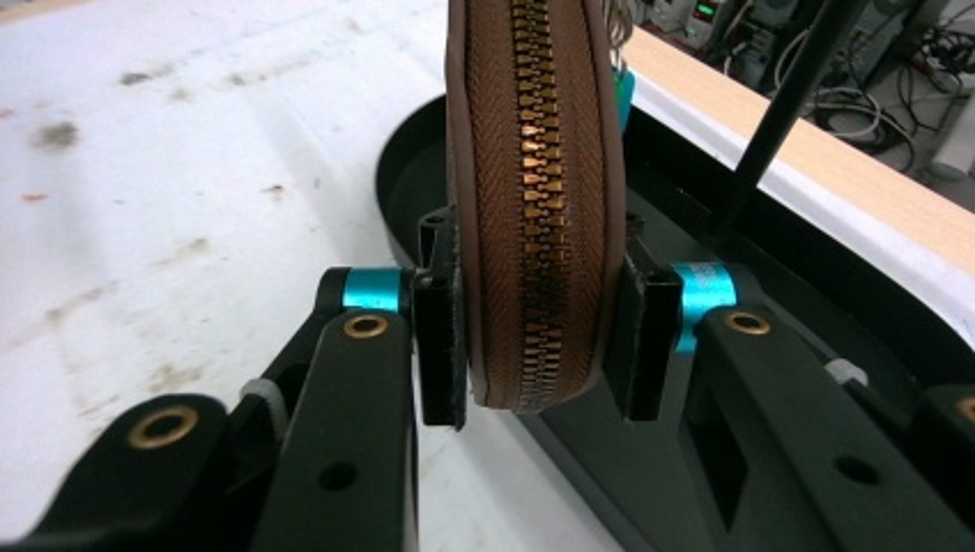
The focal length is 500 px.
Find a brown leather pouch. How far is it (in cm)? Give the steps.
Pixel: (532, 127)
Edge pixels: (457, 206), (622, 202)
Span in pixels = √((622 − 457)² + (206 − 202)²) = 165 px
True span ≈ 3.0 cm
Distance = focal length × true span / span in pixels = 500 × 3.0 / 165 = 9.1 cm
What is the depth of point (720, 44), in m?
1.390
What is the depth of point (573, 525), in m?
0.181
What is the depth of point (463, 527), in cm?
18.1
